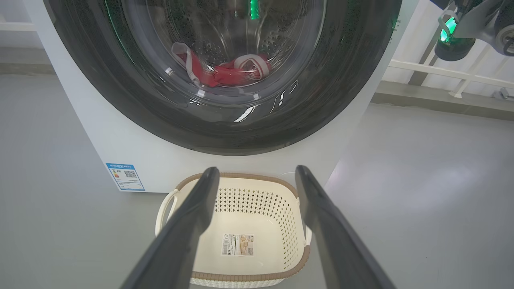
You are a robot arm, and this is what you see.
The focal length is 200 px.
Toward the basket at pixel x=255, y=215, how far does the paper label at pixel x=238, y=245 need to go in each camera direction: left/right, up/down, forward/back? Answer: 4.5 cm right, 5.9 cm up, 6.3 cm forward
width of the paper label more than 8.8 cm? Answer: no
